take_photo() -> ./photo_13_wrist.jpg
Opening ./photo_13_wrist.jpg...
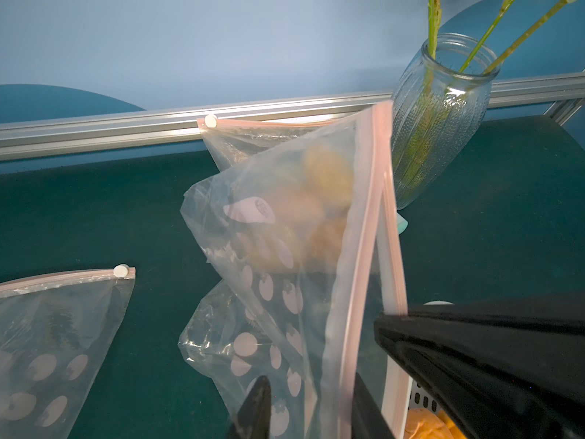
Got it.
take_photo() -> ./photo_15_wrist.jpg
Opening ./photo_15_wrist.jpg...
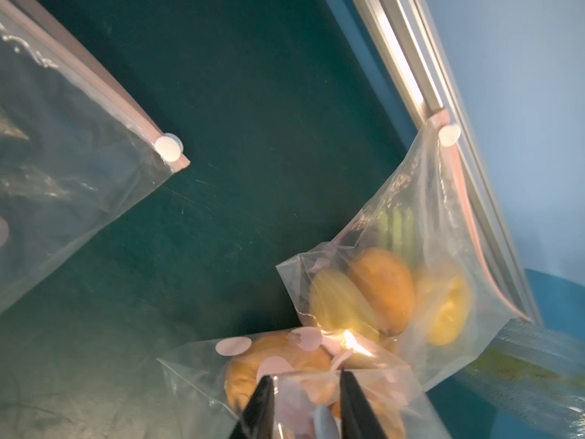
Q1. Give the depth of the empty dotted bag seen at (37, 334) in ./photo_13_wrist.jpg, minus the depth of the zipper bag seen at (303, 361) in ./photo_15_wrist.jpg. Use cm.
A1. 10.4 cm

